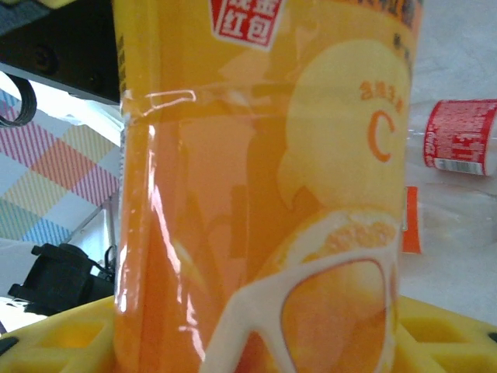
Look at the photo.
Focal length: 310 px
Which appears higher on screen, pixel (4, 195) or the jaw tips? pixel (4, 195)
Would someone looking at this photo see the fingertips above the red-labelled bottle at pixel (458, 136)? no
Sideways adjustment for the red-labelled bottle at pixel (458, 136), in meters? right 0.168 m
